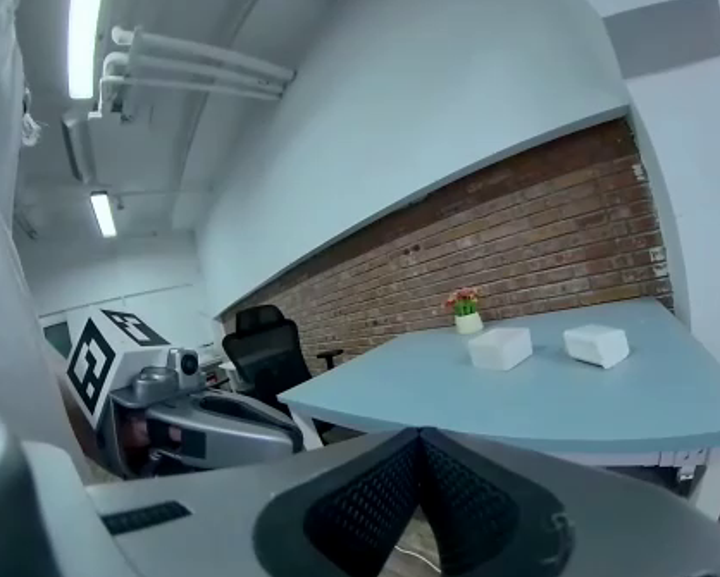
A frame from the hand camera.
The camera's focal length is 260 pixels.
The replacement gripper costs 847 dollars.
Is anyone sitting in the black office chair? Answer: No, the chair is empty.
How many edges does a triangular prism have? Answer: A triangular prism has nine edges.
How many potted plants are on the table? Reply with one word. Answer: One
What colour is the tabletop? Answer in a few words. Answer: Pale blue.
How far is it from the spot at (217, 260) over to the packet at pixel (596, 345) in metres? Return JSON. Answer: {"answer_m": 4.11}
Could you estimate how far the container at pixel (498, 348) is from the camera in metres? Return JSON. Answer: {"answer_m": 0.52}
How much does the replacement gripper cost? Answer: The replacement gripper costs 847 dollars.
